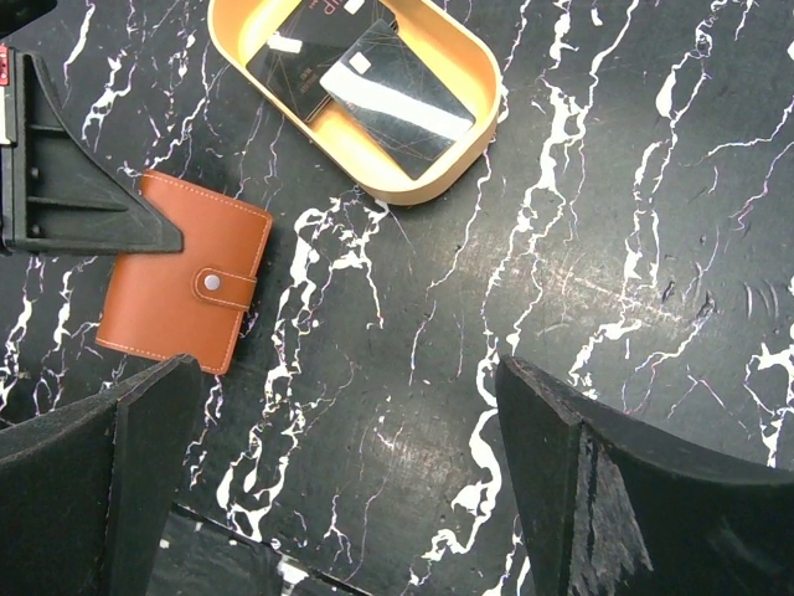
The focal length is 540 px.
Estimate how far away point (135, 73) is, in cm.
38.9
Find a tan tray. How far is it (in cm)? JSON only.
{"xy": [447, 46], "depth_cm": 32.3}
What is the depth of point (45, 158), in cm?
27.7
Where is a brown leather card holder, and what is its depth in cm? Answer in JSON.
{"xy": [180, 294], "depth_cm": 31.1}
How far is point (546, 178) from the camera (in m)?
0.32
